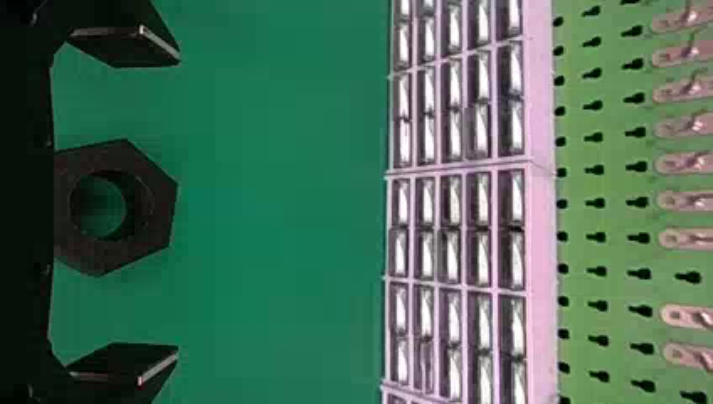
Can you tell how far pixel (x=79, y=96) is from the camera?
About 0.297 m from the camera.
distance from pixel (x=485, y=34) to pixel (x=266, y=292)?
I'd say 0.446 m.
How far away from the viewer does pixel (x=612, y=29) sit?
I'd estimate 0.537 m.
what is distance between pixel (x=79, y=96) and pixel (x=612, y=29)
Looks like 0.679 m.
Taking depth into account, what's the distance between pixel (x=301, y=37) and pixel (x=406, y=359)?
That's roughly 0.477 m.
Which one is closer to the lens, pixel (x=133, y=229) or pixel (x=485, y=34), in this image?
I'd say pixel (x=133, y=229).
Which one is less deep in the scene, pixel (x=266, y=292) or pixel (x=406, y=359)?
The closer one is pixel (x=266, y=292).
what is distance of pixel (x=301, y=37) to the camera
About 0.473 m from the camera.
